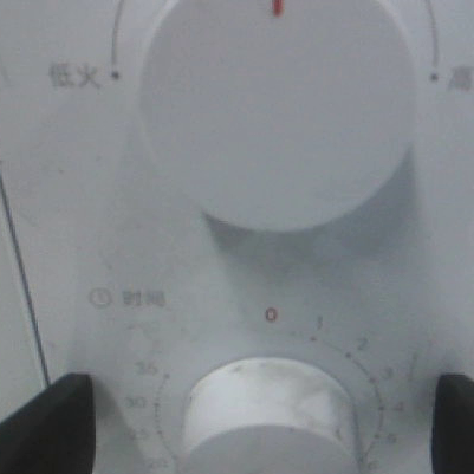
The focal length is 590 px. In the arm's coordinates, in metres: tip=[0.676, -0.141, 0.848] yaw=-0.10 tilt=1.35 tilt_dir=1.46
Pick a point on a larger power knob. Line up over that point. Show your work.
Larger power knob: at (277, 112)
Where the gripper would land: (267, 415)
Gap right in the picture ≈ -0.002 m
Gap up in the picture ≈ -0.007 m (measured parallel to the ground, though from here the point appears above the landing spot)
Picture right, in the arm's axes = (cos(yaw), sin(yaw)) = (cos(-0.10), sin(-0.10)) = (0.995, -0.100)
Picture up, in the arm's axes = (-sin(yaw), cos(yaw)) = (0.100, 0.995)
Move = gap right × picture right + gap up × picture up = -0.002 × (0.995, -0.100) + (-0.007) × (0.100, 0.995) = (-0.003, -0.007) m
Target = tip + move = (0.676, -0.141) + (-0.003, -0.007) = (0.673, -0.148) m
Distance to move = √((-0.003)² + (-0.007)²) = 0.008 m
Lined up to begin with (within 0.02 m)? 0.008 < 0.02, so yes
